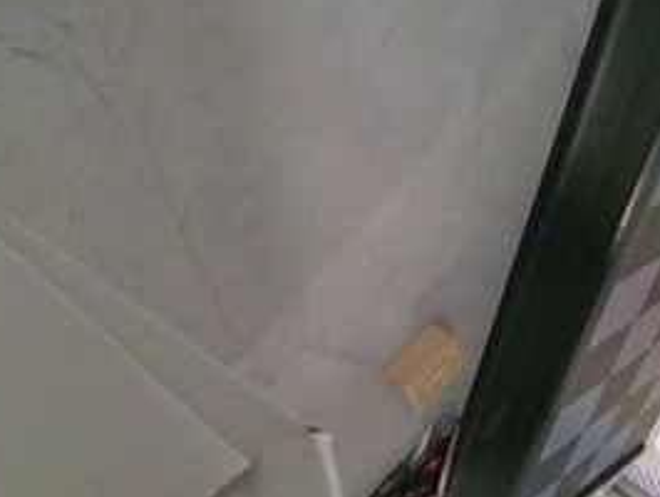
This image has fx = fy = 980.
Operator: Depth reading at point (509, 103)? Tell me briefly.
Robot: Estimated at 0.365 m.
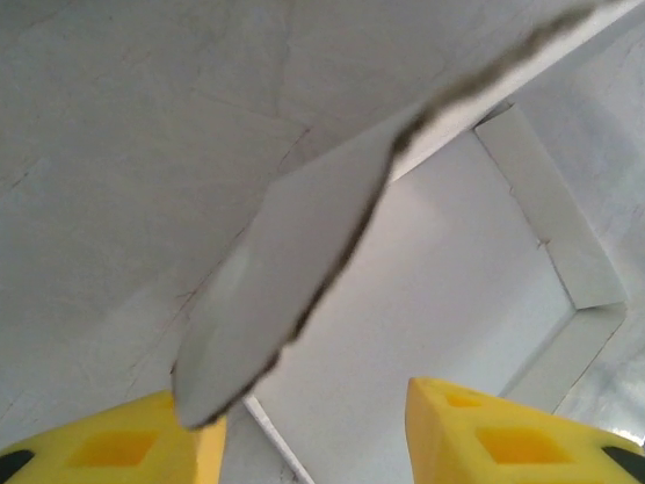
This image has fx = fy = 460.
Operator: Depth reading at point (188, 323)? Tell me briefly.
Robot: Estimated at 0.190 m.
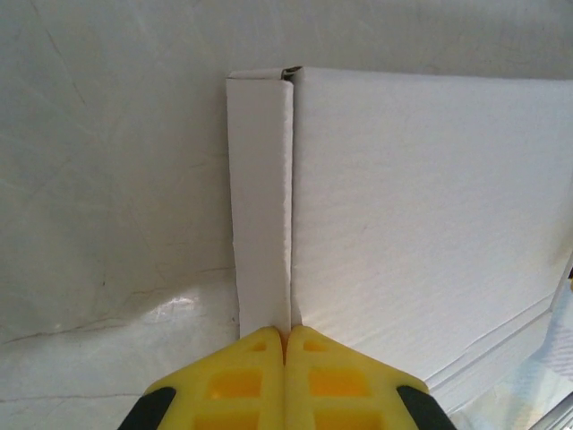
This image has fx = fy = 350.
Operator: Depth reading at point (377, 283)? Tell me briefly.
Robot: Estimated at 0.107 m.
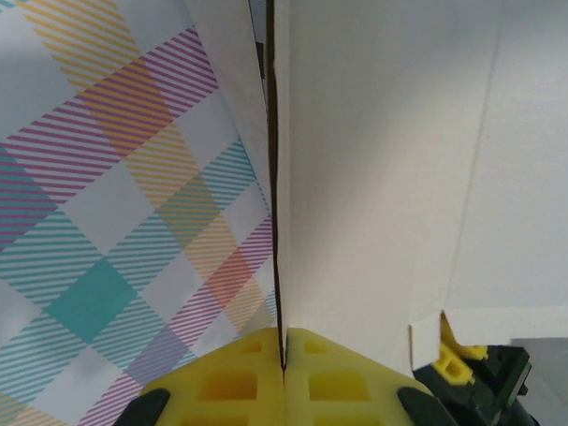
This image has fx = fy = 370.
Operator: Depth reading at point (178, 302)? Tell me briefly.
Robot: Estimated at 0.583 m.
